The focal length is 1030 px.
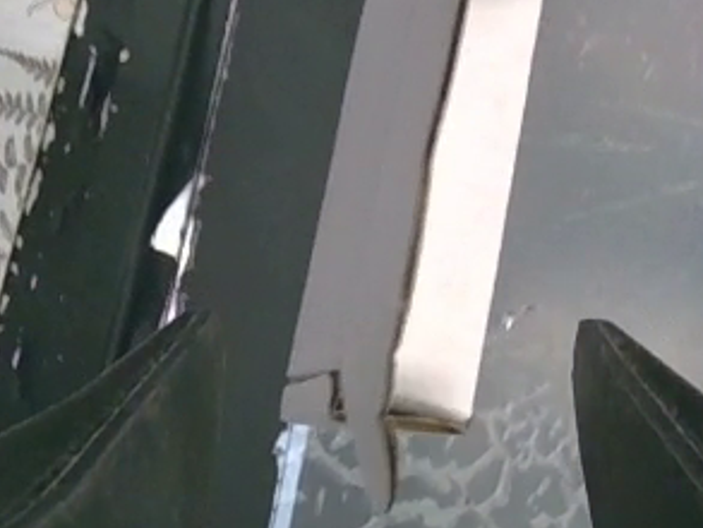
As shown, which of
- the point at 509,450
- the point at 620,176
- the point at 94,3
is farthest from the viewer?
the point at 620,176

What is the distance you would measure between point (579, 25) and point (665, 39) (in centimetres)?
5.9

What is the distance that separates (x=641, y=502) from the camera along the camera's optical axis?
10.6 centimetres

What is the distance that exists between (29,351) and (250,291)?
88mm

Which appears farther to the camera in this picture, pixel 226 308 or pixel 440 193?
pixel 226 308

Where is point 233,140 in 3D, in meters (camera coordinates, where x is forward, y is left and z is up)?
(0.427, 0.048, 0.051)

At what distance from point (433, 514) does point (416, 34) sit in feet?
0.97

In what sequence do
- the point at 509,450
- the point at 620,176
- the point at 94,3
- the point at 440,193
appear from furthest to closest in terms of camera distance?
the point at 620,176, the point at 509,450, the point at 94,3, the point at 440,193

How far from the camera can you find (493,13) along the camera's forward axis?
0.19 meters

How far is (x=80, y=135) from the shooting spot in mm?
402

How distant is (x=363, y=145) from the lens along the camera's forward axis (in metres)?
0.23

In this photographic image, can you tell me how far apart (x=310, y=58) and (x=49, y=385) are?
171 millimetres

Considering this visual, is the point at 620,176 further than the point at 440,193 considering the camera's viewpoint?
Yes

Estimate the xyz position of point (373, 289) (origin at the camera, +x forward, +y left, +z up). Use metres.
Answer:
(0.197, -0.005, -0.004)

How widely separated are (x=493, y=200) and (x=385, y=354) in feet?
0.12

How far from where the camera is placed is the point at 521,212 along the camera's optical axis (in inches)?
19.22

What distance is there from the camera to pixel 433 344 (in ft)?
0.60

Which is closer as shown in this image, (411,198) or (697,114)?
(411,198)

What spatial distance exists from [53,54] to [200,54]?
58 mm

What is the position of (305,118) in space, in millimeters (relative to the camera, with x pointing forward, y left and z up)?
(441, 19, 63)

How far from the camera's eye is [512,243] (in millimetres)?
484

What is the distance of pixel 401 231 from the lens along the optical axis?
186 millimetres

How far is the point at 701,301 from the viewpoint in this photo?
53.4 cm
